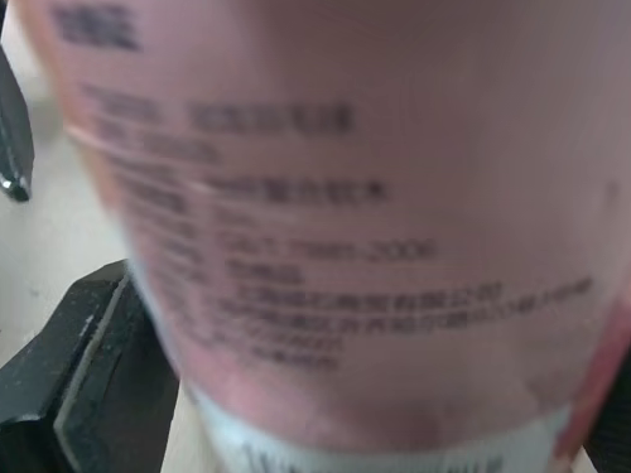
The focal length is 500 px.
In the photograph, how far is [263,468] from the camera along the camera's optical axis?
6.3cm

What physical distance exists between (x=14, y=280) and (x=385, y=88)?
0.416 ft

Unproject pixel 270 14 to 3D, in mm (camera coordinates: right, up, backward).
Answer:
(-4, 22, -48)

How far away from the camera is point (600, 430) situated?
71mm

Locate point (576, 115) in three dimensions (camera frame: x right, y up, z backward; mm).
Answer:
(26, 12, -49)

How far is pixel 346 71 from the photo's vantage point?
4.6 cm

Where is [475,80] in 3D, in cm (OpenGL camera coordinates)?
(1.5, 1.5, -4.6)

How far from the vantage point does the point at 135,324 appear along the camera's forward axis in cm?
6.6

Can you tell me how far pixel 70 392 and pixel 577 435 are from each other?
69 millimetres

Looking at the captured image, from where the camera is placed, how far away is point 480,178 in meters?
0.049

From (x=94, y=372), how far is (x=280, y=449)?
0.079 ft

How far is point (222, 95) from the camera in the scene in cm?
5.3

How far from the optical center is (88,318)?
65 mm

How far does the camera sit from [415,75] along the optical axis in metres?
0.045

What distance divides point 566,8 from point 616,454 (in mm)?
59

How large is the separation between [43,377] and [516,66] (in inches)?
2.41

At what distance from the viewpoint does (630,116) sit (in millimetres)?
52
